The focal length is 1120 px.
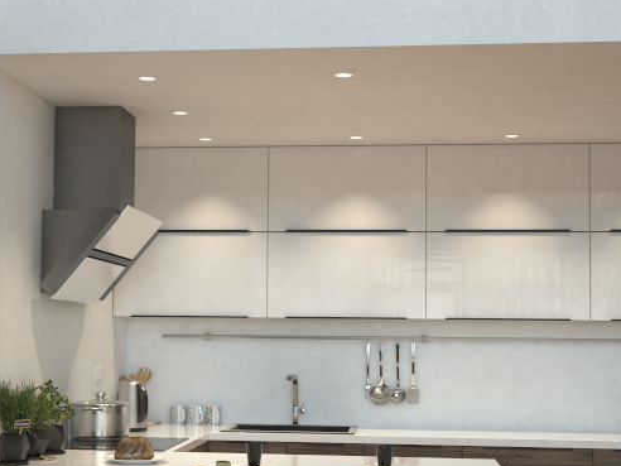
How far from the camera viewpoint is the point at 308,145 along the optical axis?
618 cm

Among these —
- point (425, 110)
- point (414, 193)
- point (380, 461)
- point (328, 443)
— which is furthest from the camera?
point (414, 193)

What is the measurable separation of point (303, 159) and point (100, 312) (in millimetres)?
1383

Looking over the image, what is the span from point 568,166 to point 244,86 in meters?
2.14

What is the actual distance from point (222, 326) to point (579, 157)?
2.19 metres

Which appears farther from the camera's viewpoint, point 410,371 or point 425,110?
point 410,371

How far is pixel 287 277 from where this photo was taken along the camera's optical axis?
6.11 metres

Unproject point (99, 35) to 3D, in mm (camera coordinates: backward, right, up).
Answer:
(-4157, -786, 730)

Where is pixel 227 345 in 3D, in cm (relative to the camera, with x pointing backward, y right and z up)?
(-642, -48, -65)

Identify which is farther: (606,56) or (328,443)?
(328,443)

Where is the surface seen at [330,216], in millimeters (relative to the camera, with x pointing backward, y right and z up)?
(-6127, 105, 88)

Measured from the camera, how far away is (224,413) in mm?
6389

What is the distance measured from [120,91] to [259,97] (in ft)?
1.99

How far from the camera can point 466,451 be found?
5694 mm

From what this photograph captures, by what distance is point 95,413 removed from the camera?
5134 mm

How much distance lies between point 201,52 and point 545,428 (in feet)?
10.6

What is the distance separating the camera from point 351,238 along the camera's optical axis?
6.11 metres

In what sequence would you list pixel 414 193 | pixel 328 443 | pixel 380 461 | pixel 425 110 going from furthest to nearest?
pixel 414 193
pixel 328 443
pixel 425 110
pixel 380 461

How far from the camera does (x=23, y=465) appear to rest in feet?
13.8

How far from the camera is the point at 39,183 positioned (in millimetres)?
4907

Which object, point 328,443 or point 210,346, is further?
point 210,346

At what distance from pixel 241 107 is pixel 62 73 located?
96 cm

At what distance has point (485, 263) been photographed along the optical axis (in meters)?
6.04
